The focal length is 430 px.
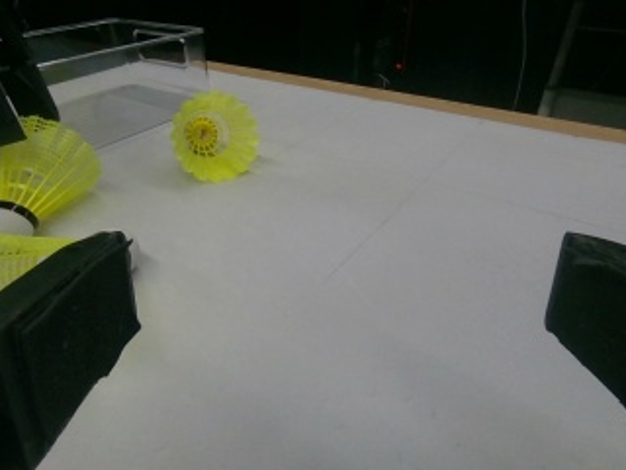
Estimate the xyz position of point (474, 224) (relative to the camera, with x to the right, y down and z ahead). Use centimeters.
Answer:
(10.1, -0.7, 26.9)

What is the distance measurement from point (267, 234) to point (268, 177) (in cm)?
7.4

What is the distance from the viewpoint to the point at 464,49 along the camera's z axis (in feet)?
5.28

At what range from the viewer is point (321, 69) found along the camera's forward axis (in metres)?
1.55

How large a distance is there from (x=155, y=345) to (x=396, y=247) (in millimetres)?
139

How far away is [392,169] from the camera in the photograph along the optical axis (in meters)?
0.33

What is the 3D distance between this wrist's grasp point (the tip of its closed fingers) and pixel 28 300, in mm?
71

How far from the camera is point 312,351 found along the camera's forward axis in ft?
0.61

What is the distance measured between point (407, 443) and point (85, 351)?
0.404 ft

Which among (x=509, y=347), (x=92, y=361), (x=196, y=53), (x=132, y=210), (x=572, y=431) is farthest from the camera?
(x=196, y=53)

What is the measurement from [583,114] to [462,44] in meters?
0.50

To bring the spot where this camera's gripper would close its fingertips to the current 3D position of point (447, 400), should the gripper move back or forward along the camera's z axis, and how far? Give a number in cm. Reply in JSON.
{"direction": "forward", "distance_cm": 5.5}

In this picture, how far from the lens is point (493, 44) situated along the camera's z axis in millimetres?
1520

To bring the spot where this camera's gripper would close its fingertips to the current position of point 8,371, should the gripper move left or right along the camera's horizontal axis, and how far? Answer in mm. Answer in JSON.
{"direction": "left", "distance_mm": 46}

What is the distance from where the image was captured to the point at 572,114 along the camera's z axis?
143.7 cm

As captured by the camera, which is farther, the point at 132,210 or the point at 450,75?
the point at 450,75

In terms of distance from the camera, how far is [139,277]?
0.740ft

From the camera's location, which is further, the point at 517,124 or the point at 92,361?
the point at 517,124

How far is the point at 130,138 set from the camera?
0.38 meters

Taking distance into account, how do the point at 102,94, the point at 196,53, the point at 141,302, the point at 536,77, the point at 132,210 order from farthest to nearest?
the point at 536,77, the point at 196,53, the point at 102,94, the point at 132,210, the point at 141,302

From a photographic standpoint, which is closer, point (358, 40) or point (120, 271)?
point (120, 271)

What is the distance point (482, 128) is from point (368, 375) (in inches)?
11.96

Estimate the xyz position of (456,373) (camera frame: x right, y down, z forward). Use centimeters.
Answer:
(6.0, 5.7, 17.7)

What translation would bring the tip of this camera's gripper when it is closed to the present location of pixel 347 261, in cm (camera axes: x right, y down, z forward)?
(1.2, 0.8, 12.5)

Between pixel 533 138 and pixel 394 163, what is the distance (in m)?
0.14

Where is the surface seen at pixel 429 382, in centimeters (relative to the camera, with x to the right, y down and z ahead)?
(4.7, 6.0, 17.4)

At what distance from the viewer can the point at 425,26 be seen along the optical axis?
1.70 meters
